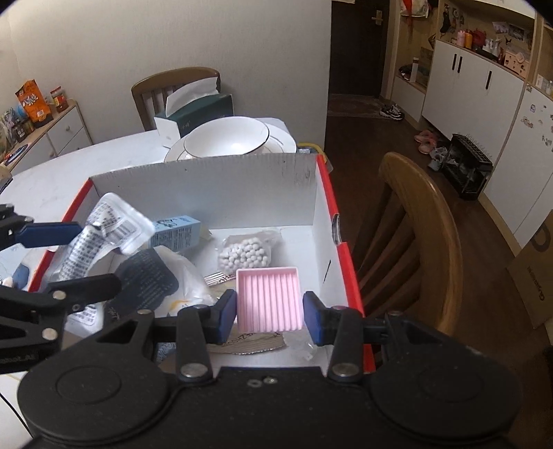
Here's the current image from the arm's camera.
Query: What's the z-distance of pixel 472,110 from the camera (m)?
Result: 1.251 m
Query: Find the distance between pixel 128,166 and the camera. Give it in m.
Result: 0.454 m
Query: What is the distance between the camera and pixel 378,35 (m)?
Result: 1.943 m
